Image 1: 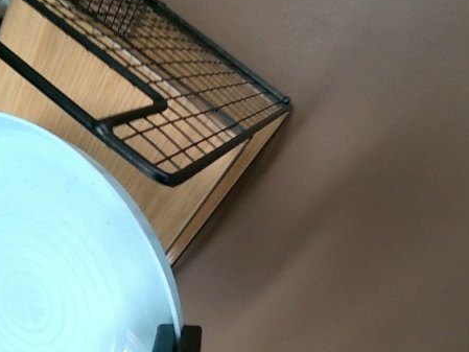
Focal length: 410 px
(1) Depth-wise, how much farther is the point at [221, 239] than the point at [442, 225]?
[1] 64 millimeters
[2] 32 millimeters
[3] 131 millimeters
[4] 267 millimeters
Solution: [1] 64 millimeters
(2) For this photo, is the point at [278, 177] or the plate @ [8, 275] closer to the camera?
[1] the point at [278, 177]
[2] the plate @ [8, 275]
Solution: [2] the plate @ [8, 275]
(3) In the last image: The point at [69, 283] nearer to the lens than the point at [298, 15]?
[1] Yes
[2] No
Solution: [1] Yes
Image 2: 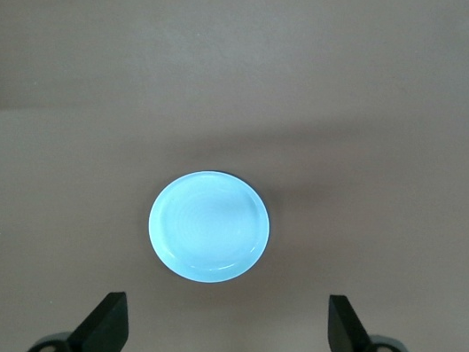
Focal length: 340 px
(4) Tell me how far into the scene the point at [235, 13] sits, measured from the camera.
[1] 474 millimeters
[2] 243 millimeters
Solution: [1] 474 millimeters
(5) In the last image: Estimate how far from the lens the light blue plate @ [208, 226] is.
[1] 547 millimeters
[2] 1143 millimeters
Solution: [1] 547 millimeters
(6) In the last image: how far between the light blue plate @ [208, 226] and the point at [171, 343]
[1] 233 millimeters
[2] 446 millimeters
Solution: [1] 233 millimeters
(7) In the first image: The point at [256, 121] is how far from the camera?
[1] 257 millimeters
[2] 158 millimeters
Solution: [1] 257 millimeters
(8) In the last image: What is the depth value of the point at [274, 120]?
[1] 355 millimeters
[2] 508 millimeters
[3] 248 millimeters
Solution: [2] 508 millimeters
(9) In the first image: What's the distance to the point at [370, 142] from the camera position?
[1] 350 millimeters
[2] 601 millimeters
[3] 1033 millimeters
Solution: [1] 350 millimeters
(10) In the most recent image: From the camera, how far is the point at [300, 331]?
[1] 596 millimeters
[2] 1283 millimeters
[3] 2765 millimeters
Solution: [1] 596 millimeters
